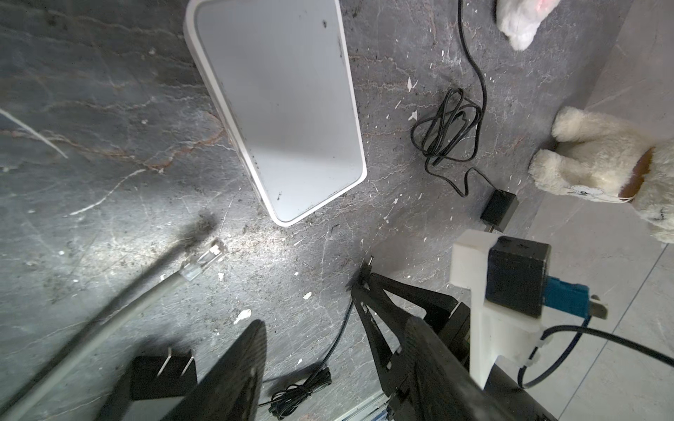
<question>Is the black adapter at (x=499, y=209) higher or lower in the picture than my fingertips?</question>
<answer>In the picture, the black adapter at (x=499, y=209) appears higher than the fingertips.</answer>
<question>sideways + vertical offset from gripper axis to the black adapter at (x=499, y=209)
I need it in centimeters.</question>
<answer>It's 23.8 cm to the right and 7.5 cm down in the gripper's frame.</answer>
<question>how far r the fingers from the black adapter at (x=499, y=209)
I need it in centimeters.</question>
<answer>Estimated at 34.0 cm.</answer>
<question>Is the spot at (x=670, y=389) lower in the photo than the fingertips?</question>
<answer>Yes.</answer>
